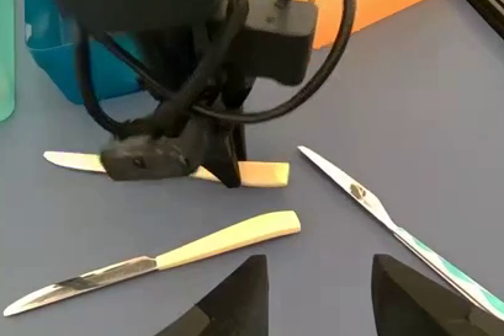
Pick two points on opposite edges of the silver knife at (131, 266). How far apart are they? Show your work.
Physical size ≈ 20.8 cm
Opposite edges: (18, 299), (298, 218)
Apparent size = √((298 − 18)² + (299 − 218)²) = 291 px
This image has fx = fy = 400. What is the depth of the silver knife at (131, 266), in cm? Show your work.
Distance from the camera = focal length × physical size ÷ apparent size = 400 × 20.8 ÷ 291 = 28.6 cm
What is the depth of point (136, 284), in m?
0.29
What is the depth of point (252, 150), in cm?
35.6
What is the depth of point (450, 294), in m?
0.08
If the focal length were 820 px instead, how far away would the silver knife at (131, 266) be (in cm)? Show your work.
Distance from the camera = focal length × physical size ÷ apparent size = 820 × 20.8 ÷ 291 = 58.6 cm
